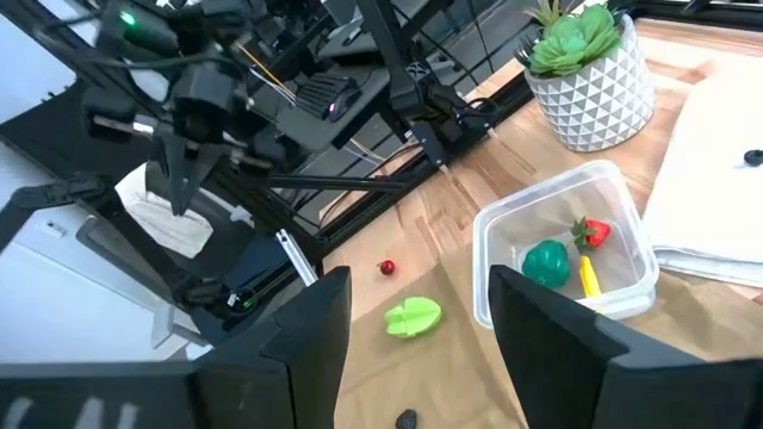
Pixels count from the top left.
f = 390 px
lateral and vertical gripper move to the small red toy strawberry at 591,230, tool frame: 20.6 cm right, 10.4 cm down.
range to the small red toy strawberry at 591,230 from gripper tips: 36.6 cm.
